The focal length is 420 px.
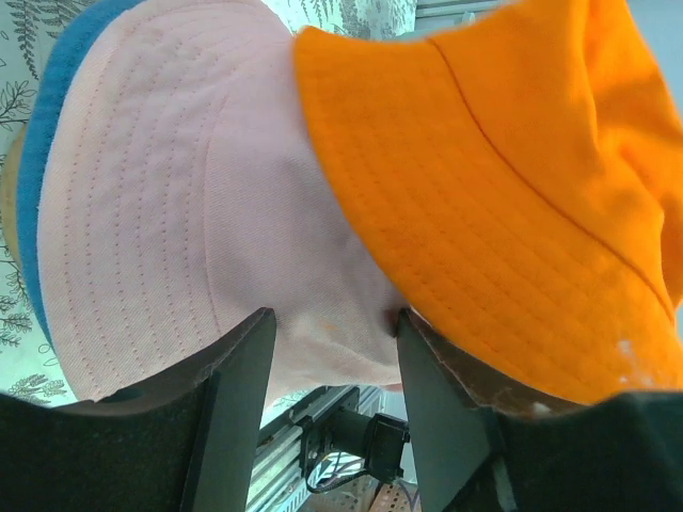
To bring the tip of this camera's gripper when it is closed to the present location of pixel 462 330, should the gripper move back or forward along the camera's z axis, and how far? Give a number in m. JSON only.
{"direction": "back", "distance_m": 0.027}

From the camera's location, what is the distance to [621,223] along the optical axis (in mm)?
126

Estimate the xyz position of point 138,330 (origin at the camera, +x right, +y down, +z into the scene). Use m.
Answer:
(-0.072, 0.024, 0.144)

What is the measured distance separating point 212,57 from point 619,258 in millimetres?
152

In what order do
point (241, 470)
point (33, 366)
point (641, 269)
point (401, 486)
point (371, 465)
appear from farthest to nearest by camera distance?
point (401, 486) > point (371, 465) > point (33, 366) > point (641, 269) > point (241, 470)

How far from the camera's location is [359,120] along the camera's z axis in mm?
130

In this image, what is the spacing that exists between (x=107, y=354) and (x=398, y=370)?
104mm

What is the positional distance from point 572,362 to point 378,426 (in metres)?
0.544

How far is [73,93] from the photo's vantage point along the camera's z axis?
130 mm

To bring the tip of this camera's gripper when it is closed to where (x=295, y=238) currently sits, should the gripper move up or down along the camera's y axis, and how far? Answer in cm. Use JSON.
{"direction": "up", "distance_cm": 2.6}

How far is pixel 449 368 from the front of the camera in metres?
0.091

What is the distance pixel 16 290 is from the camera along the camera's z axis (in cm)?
23.1

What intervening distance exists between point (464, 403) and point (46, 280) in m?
0.130

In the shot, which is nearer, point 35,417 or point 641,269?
point 35,417

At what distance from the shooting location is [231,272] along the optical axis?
14.3 centimetres

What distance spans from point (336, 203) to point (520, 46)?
0.074 meters

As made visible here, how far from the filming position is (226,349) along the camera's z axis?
0.103 metres

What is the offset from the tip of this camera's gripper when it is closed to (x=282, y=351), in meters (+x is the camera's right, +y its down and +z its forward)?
(-0.020, 0.016, 0.008)

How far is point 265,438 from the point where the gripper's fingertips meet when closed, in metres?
0.427

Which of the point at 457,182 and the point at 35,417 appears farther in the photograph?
the point at 457,182

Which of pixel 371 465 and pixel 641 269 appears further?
pixel 371 465

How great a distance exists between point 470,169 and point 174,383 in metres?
0.101

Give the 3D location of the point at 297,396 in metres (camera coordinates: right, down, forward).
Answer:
(-0.063, 0.181, 0.556)

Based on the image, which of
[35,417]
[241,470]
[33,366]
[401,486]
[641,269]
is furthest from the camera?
[401,486]

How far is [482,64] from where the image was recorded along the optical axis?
127mm

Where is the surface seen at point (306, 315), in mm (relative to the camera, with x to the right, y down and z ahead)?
(-13, 19, 147)

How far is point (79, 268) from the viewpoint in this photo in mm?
132
